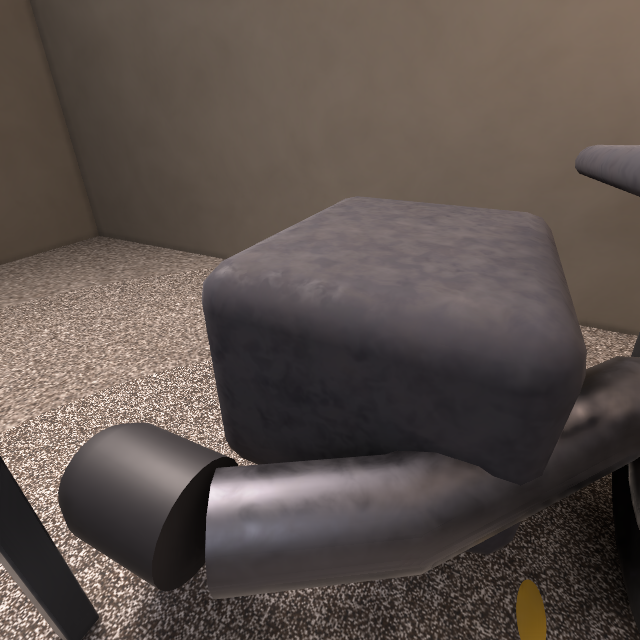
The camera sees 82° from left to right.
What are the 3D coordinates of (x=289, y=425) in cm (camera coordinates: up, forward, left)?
(-20.2, 70.5, 5.8)

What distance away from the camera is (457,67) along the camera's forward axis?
135.0 cm

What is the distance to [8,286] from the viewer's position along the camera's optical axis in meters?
1.883

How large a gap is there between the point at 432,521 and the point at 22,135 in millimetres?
2789

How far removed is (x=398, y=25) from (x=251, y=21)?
649 millimetres

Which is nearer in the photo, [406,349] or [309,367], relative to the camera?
[406,349]

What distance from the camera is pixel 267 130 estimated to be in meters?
1.764

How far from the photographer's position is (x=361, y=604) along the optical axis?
675 millimetres

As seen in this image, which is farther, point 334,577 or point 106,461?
point 106,461

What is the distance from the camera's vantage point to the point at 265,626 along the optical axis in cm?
64.6

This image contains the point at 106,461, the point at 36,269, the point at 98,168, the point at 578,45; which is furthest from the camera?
the point at 98,168

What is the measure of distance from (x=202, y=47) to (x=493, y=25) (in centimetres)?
125.9

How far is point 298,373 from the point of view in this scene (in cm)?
63.2

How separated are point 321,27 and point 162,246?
1.569 meters

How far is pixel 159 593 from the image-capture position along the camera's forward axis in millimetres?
689

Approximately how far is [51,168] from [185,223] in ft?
2.983

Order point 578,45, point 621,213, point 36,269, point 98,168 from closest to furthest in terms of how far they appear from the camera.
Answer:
1. point 578,45
2. point 621,213
3. point 36,269
4. point 98,168

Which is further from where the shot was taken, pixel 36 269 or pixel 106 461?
pixel 36 269

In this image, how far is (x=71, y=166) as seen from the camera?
2380 mm

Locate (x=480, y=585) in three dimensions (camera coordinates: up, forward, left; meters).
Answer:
(-0.508, 0.703, -0.307)

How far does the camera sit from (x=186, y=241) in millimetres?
2313

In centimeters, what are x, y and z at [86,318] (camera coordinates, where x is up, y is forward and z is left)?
(0.7, 159.8, 101.4)

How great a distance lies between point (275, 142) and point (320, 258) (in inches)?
52.70
